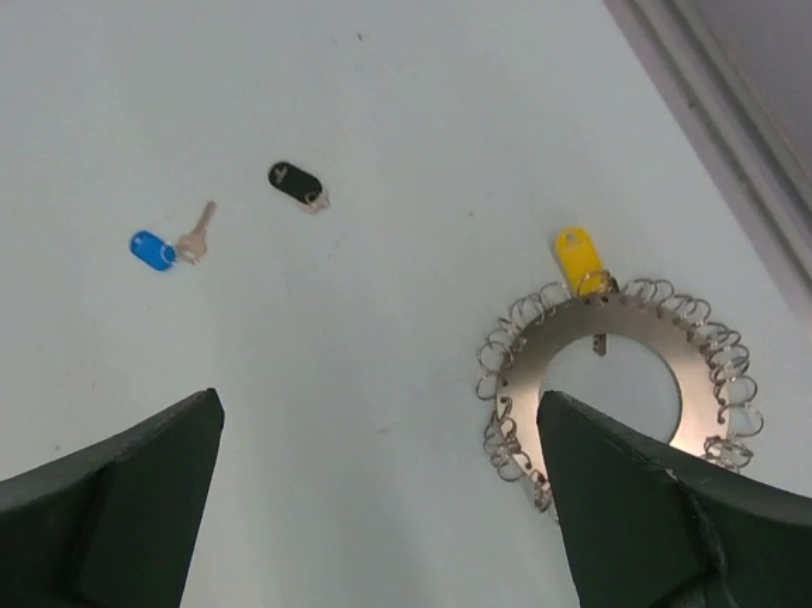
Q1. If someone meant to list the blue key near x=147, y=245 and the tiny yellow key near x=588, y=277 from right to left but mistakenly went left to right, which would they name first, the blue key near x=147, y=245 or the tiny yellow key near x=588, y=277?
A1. the blue key

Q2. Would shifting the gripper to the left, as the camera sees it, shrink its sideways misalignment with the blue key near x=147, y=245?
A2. yes

